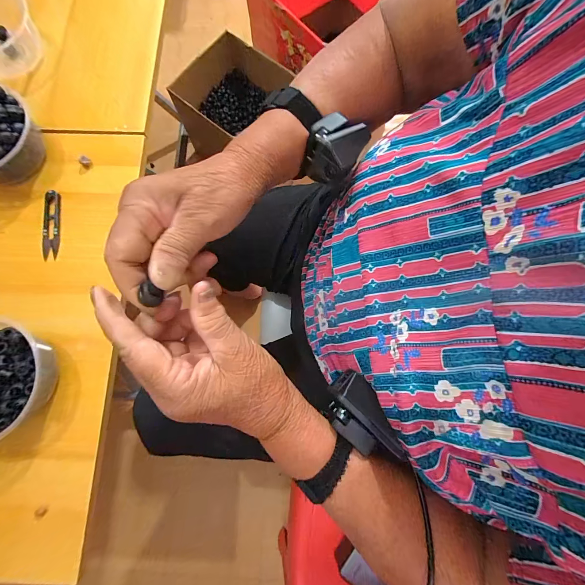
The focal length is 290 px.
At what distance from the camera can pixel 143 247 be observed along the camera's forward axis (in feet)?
0.618

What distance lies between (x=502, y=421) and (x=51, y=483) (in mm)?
482

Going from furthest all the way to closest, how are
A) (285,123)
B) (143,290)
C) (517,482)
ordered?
1. (285,123)
2. (143,290)
3. (517,482)

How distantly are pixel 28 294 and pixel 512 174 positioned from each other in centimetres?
53.3

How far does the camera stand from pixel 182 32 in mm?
1134

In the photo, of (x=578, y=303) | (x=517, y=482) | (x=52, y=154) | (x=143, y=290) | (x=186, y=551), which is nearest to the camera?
(x=578, y=303)

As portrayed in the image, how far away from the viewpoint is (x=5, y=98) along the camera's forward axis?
15.34 inches

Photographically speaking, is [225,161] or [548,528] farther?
[225,161]

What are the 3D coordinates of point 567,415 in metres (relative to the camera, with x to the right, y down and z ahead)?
(0.118, 0.053, 0.123)

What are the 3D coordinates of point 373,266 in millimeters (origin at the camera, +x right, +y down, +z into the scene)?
(62, -20, 219)

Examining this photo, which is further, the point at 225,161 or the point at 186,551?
the point at 186,551

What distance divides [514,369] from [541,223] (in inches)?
2.74

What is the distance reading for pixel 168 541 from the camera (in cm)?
80.2

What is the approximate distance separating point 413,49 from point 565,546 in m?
0.341

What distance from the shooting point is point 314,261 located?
1.056ft

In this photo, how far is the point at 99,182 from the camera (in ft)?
1.417

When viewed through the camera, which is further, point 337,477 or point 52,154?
point 52,154

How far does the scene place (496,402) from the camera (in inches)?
5.74

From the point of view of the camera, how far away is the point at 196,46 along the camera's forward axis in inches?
47.16

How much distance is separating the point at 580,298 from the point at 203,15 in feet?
5.309

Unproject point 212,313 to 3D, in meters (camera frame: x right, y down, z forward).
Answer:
(-0.055, 0.014, 0.198)

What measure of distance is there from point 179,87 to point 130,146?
526mm

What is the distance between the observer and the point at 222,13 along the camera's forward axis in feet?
3.882
